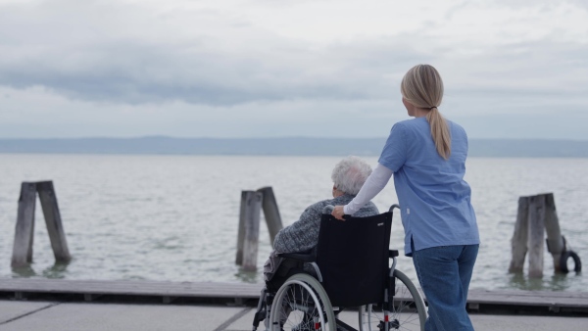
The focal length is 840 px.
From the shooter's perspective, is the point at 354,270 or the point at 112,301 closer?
the point at 354,270

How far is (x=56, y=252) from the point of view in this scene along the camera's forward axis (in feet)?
49.0

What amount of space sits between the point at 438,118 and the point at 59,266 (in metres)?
11.9

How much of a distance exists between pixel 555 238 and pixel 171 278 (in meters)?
6.32

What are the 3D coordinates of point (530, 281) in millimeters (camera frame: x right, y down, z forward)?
(3636, 1784, 12953)

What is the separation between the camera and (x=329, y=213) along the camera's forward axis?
457 centimetres

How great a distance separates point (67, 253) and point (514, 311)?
10079mm

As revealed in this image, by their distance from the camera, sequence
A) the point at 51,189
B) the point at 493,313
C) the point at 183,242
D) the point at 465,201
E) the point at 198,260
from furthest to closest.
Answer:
the point at 183,242
the point at 198,260
the point at 51,189
the point at 493,313
the point at 465,201

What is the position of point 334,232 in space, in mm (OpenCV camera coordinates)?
(222, 366, 4598)

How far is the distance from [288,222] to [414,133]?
22.3 metres

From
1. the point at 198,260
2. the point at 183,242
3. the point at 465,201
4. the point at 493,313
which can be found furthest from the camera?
the point at 183,242

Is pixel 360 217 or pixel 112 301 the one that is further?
pixel 112 301

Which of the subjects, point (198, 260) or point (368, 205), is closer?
point (368, 205)

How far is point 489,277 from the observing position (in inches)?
566

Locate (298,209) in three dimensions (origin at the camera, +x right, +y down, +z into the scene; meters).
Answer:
(0.17, 1.68, 32.50)

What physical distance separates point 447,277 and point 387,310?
63 cm

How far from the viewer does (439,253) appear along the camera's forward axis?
4234mm

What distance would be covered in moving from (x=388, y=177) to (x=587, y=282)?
10175mm

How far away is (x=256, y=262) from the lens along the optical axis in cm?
1323

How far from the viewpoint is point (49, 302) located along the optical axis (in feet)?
24.4

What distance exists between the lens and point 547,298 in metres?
6.99

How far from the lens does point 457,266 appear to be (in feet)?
14.1

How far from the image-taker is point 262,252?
18.0 meters
